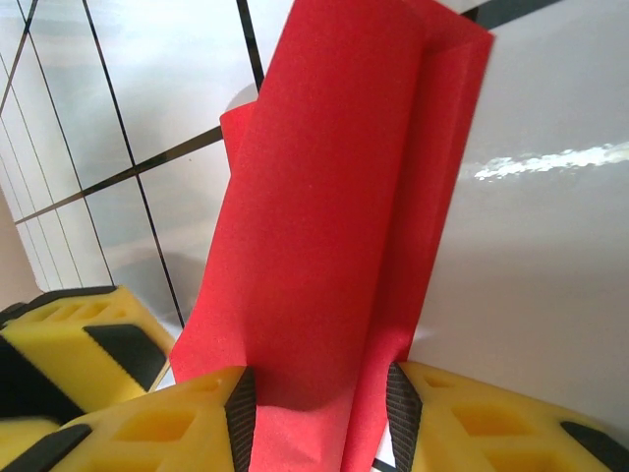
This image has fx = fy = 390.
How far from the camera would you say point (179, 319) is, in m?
~0.19 m
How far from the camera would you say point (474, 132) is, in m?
~0.06 m
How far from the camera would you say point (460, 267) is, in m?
~0.07 m
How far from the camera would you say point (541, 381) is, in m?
~0.07 m
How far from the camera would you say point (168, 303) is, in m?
~0.19 m
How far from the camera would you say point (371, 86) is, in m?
~0.07 m
